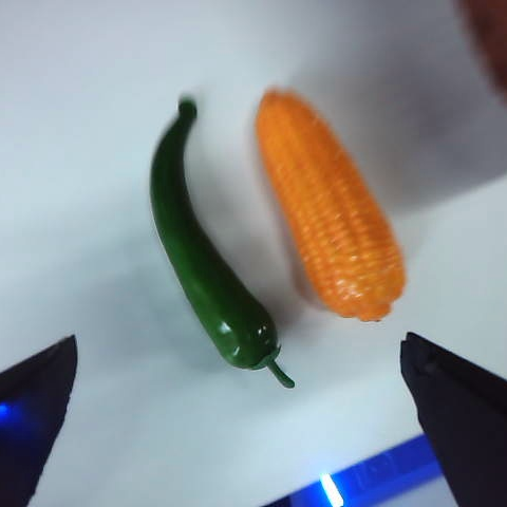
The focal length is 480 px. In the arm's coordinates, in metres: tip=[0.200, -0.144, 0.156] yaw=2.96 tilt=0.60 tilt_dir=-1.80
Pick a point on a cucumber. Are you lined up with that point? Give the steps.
Cucumber: pixel (203, 255)
Where the gripper would land if lowered straight down: (236, 359)
Offset right in the image: about -0.016 m
Offset up in the image: about 0.051 m
Image right, in the arm's axes = (cos(yaw), sin(yaw)) = (cos(2.96), sin(2.96)) = (-0.984, 0.181)
Image up, in the arm's axes = (-sin(yaw), cos(yaw)) = (-0.181, -0.984)
Move = offset right * image right + offset up * image up = -0.016 * (-0.984, 0.181) + 0.051 * (-0.181, -0.984) = (0.007, -0.053) m
New position = tip + move = (0.200, -0.144) + (0.007, -0.053) = (0.207, -0.197) m
Distance to move = sqrt(0.007^2 + (-0.053)^2) = 0.053 m
Lined up (within 0.02 m)? 0.053 >= 0.02, so no
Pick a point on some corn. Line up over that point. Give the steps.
Corn: pixel (329, 206)
Where the gripper would land if lowered straight down: (236, 359)
Offset right in the image: about 0.043 m
Offset up in the image: about 0.068 m
Image right, in the arm's axes = (cos(yaw), sin(yaw)) = (cos(2.96), sin(2.96)) = (-0.984, 0.181)
Image up, in the arm's axes = (-sin(yaw), cos(yaw)) = (-0.181, -0.984)
Move = offset right * image right + offset up * image up = 0.043 * (-0.984, 0.181) + 0.068 * (-0.181, -0.984) = (-0.055, -0.059) m
New position = tip + move = (0.200, -0.144) + (-0.055, -0.059) = (0.145, -0.203) m
Distance to move = sqrt((-0.055)^2 + (-0.059)^2) = 0.081 m
Lined up before the move (within 0.02 m)? 0.081 >= 0.02, so no
